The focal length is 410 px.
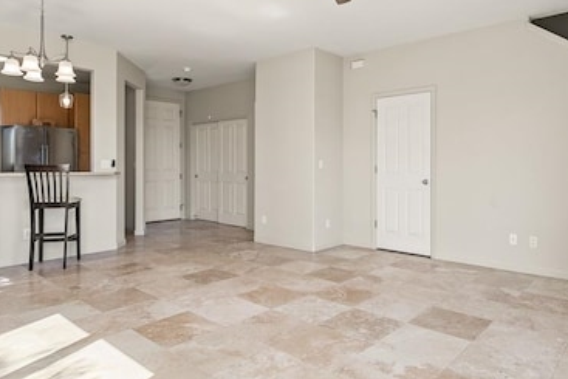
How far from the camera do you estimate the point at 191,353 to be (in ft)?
8.65

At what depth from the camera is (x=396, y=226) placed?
5.50 meters

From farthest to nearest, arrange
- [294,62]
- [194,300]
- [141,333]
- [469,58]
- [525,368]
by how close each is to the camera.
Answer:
[294,62] → [469,58] → [194,300] → [141,333] → [525,368]

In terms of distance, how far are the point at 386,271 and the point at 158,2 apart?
145 inches

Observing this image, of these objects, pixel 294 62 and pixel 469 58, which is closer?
pixel 469 58

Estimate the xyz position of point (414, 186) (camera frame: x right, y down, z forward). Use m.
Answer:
(1.70, -0.05, 5.30)

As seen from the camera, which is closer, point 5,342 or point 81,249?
point 5,342

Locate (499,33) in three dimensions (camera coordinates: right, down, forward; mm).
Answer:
(2436, -1775, 4480)

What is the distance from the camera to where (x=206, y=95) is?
328 inches

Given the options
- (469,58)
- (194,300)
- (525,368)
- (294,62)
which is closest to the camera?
(525,368)

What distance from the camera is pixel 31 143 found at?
626 cm

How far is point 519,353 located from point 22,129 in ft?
22.2

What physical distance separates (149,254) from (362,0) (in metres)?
4.00

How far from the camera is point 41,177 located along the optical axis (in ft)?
15.9

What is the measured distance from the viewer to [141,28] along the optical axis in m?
4.73

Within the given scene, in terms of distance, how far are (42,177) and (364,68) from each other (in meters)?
4.33

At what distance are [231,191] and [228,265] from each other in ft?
10.7

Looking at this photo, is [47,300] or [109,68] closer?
[47,300]

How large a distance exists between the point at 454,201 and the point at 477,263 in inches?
29.9

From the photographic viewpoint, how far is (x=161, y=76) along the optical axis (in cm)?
737

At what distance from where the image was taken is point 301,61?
5612mm

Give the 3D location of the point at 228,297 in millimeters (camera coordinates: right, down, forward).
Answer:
(-486, 944, 3710)

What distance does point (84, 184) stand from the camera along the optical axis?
5343 mm
